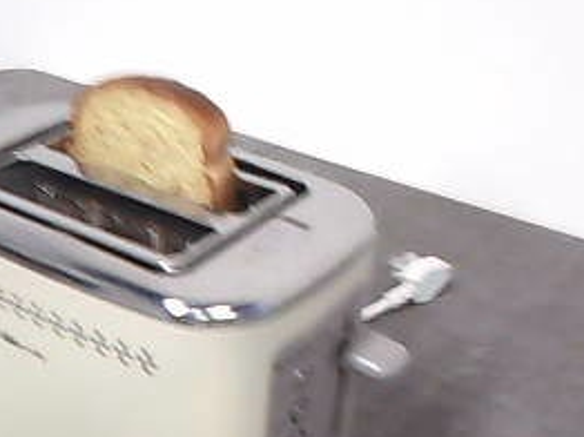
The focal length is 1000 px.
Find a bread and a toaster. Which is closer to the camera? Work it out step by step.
Bread: pixel (148, 134), depth ≈ 50.7 cm
Toaster: pixel (123, 346), depth ≈ 45.1 cm
Compare the depths: 45.1 < 50.7
Closer: toaster
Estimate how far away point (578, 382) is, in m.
0.671
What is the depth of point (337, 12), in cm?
87.8
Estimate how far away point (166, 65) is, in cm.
102.0
